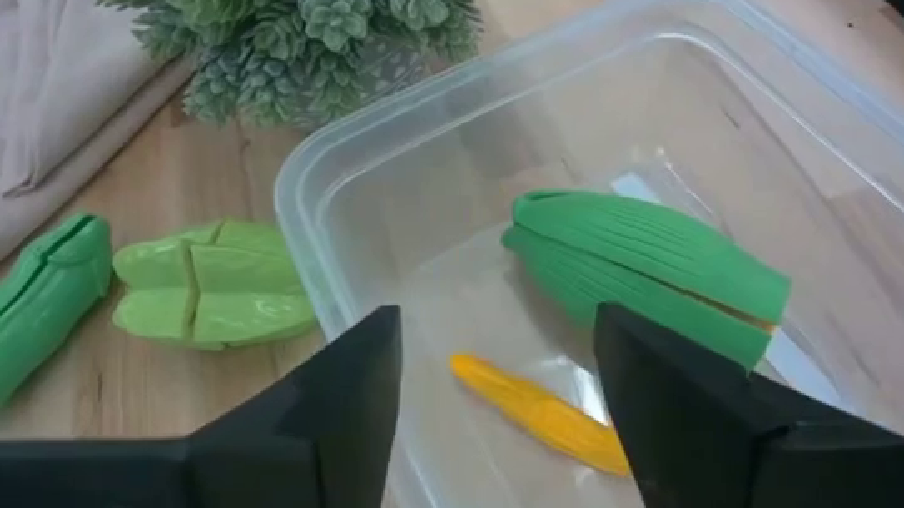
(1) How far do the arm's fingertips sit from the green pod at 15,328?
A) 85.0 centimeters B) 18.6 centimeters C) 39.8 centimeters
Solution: B
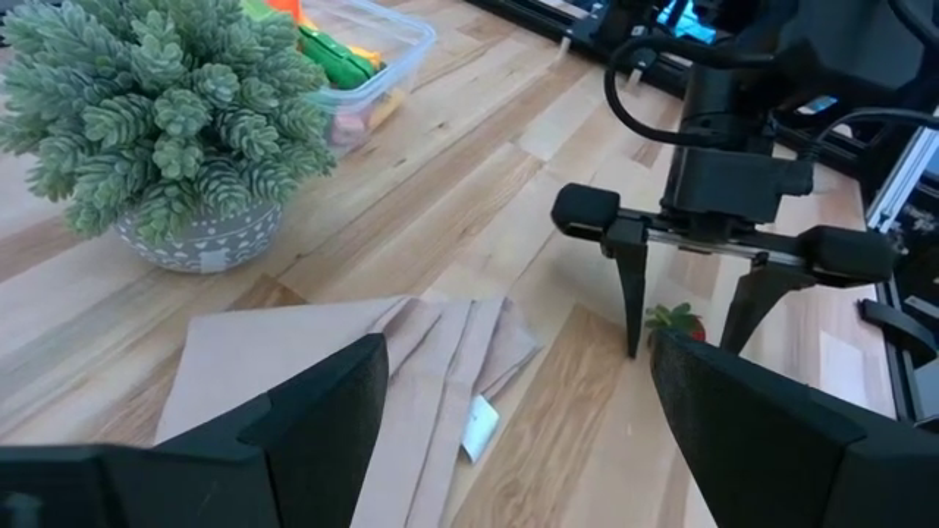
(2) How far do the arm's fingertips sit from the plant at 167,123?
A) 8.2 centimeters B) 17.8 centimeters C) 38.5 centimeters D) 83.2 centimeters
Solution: B
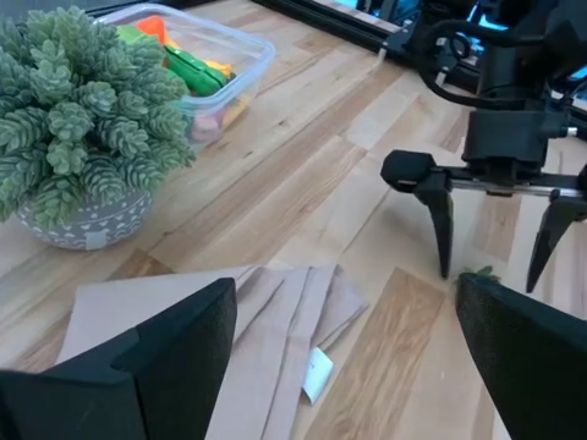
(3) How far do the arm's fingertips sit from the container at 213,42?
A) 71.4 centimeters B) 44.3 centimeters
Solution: B
